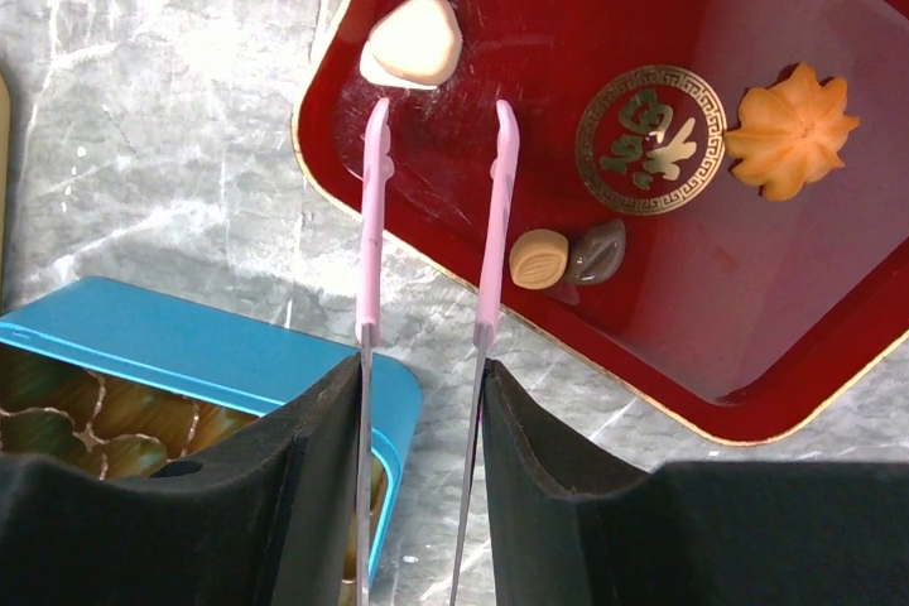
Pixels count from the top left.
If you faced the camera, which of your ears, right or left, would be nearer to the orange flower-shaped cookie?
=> Left
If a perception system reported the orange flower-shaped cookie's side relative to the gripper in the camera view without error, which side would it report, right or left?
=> Right
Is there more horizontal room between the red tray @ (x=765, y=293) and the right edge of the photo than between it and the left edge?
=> No
